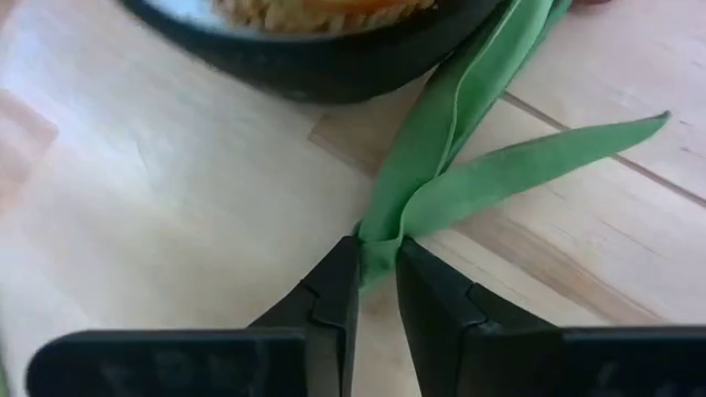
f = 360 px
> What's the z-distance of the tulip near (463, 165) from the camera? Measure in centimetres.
12.7 cm
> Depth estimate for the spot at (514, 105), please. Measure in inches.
5.0 in
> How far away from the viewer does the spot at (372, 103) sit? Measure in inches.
5.3 in
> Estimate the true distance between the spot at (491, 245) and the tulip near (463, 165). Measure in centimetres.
2.9 cm
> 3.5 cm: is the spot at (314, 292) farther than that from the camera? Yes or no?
yes
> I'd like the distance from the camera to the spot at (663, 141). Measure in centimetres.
11.5 cm
